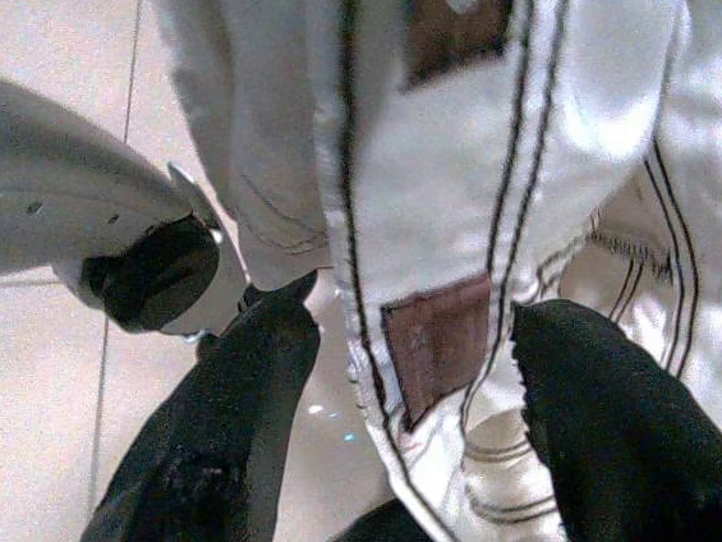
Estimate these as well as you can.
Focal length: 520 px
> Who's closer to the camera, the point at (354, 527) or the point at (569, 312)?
The point at (569, 312).
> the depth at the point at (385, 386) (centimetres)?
That's 10.7 cm.
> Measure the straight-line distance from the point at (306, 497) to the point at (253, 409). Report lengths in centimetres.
They're about 62.2 cm apart.
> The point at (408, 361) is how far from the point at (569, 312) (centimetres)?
Looks like 3.3 cm.
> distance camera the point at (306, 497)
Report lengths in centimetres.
I'd estimate 63.4 cm.
